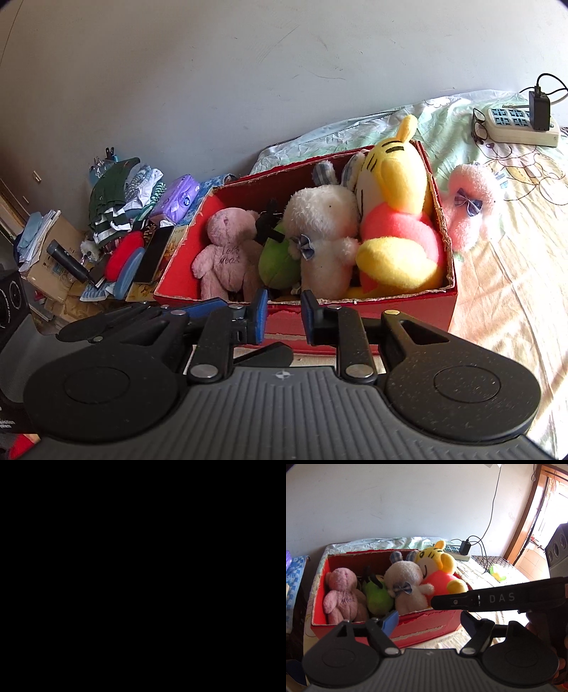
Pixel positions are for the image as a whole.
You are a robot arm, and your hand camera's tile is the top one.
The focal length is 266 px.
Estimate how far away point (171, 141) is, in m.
0.816
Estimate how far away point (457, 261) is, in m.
0.279
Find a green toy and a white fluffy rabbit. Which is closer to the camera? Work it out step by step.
Green toy: pixel (276, 261), depth ≈ 29.1 cm
White fluffy rabbit: pixel (322, 234), depth ≈ 24.0 cm
Compare the depths: 24.0 < 29.1
Closer: white fluffy rabbit
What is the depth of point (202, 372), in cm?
5.5
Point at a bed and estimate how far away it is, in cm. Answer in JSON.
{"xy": [504, 255], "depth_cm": 24.7}
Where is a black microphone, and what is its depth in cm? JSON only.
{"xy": [67, 261], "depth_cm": 74.9}
